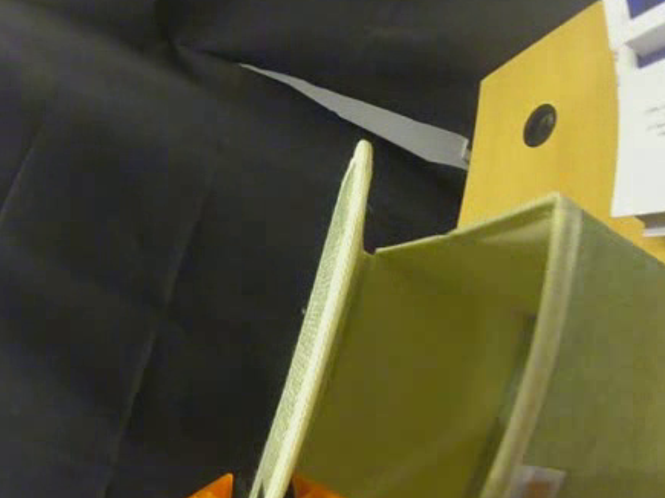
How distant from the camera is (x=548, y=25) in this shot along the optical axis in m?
0.571

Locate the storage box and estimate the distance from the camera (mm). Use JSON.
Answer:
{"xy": [609, 381], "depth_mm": 185}

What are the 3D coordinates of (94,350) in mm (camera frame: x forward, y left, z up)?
(822, 431, -211)

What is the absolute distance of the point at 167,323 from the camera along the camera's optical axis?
0.866m

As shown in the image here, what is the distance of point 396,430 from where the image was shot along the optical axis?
1.129 feet

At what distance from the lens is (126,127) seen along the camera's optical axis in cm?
88.9

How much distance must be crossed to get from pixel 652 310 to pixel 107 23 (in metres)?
1.114

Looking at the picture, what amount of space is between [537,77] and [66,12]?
96.9 cm

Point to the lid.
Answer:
(318, 318)

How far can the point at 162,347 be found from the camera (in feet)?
2.813

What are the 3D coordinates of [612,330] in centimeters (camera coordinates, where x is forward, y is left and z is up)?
(18.9, -12.1, -3.7)

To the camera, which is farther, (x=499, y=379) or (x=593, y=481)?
(x=499, y=379)

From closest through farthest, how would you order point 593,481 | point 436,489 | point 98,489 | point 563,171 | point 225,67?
point 593,481 → point 436,489 → point 563,171 → point 98,489 → point 225,67

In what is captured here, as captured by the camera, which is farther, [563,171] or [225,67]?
[225,67]

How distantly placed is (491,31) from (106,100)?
719 millimetres

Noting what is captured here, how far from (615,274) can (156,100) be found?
92.2 centimetres

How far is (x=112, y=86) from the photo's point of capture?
890 millimetres

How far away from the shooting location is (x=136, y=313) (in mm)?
853

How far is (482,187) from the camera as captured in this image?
0.636 metres
